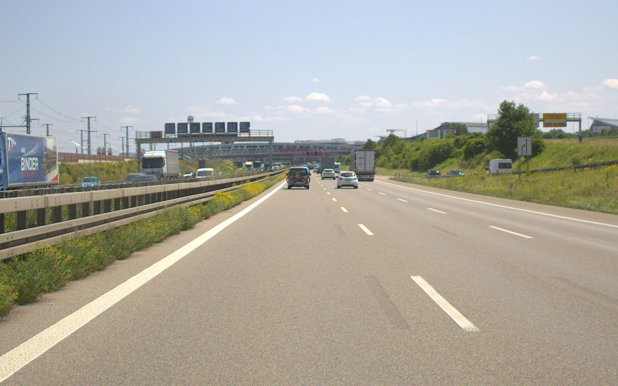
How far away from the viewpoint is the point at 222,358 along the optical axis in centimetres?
1026

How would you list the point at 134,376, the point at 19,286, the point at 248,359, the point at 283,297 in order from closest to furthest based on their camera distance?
the point at 134,376
the point at 248,359
the point at 19,286
the point at 283,297

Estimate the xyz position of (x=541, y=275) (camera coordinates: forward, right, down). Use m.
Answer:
(18.49, 3.44, 1.21)

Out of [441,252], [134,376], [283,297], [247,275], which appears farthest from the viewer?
[441,252]

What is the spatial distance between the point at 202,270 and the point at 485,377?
997cm

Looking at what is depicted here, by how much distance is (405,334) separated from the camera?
11718 mm

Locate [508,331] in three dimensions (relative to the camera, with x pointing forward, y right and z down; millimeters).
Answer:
(11997, 1914, 1316)

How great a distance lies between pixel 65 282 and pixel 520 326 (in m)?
6.10

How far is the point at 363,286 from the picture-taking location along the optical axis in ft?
54.2

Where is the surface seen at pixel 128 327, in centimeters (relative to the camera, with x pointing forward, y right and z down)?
(1209, -174, 129)

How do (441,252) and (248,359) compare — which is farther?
(441,252)

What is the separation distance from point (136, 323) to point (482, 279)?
6783 mm

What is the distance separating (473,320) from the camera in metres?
12.8

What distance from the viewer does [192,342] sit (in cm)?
1106

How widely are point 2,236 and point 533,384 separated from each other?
8848 millimetres

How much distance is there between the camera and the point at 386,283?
17031 millimetres

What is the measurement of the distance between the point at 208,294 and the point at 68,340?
4.24 m

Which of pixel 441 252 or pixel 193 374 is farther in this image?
pixel 441 252

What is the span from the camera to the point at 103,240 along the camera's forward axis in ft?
59.5

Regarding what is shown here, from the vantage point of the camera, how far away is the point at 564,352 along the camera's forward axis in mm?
10563

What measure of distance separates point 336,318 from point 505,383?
414cm

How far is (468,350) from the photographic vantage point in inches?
421

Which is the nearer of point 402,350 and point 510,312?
point 402,350
